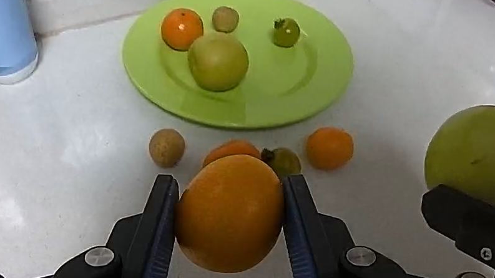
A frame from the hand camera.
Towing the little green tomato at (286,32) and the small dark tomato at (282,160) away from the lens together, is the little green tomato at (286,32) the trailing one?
no

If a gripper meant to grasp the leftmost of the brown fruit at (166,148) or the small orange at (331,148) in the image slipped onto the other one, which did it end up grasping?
the small orange

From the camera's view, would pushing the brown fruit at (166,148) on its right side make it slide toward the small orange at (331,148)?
no

